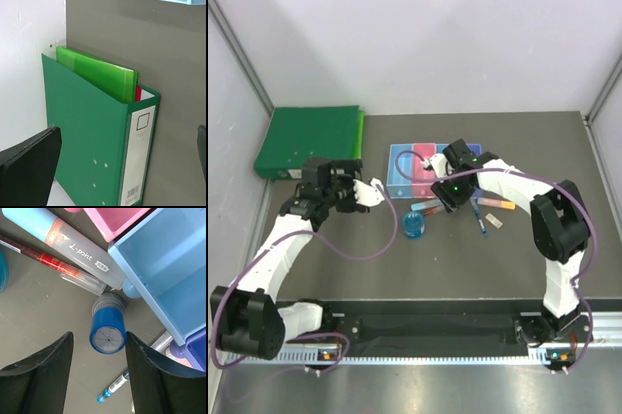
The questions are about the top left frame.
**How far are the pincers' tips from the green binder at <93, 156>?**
10.7 in

